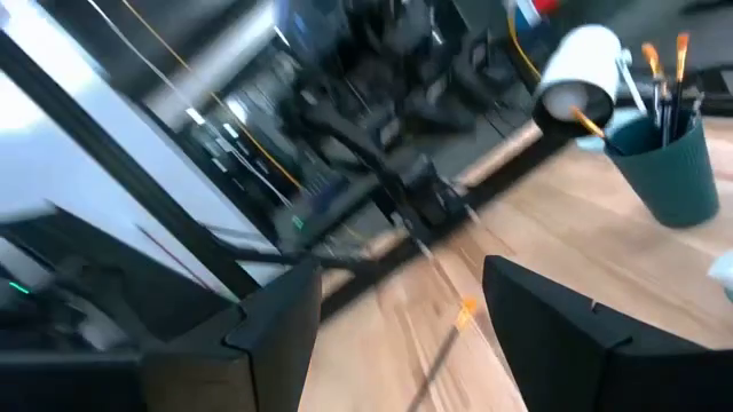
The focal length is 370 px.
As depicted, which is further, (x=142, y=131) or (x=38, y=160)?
(x=142, y=131)

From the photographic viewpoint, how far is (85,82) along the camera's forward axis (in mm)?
2965

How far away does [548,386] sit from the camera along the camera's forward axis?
0.245ft

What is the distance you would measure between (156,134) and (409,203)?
322.7 centimetres

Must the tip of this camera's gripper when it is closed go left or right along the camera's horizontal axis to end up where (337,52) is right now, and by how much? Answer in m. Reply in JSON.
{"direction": "left", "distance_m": 0.060}

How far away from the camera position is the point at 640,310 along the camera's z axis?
0.34 m

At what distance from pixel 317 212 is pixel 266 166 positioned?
8.241ft

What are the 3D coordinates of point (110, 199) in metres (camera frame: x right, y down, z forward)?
(-2.091, -0.046, 2.918)

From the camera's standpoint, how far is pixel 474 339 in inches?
17.58

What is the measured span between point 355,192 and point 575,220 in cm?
68.3

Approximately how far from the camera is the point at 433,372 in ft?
1.46

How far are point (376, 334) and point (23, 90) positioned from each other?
63.3cm

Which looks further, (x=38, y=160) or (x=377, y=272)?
(x=38, y=160)

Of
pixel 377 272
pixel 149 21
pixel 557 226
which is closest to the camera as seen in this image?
pixel 557 226

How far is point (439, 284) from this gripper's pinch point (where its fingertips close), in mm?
495

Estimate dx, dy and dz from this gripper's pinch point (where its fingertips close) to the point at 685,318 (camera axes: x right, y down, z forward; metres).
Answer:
(0.256, 0.078, 0.204)

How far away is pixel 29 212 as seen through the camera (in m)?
2.36

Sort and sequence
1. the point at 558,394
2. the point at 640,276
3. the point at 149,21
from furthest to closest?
the point at 149,21 > the point at 640,276 > the point at 558,394

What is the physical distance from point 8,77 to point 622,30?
4.06m

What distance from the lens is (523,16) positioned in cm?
203.5

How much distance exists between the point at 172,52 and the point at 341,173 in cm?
263.4

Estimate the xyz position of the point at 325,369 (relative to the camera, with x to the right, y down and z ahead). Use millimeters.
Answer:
(-77, 265, 598)

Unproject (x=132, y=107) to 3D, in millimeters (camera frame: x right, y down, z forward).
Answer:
(-2037, -832, 3099)

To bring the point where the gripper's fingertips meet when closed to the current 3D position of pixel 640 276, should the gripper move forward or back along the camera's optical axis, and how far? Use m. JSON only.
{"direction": "forward", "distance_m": 0.262}

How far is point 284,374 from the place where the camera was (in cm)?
7.4

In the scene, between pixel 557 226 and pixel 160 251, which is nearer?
pixel 557 226

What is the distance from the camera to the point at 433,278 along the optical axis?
1.984 feet
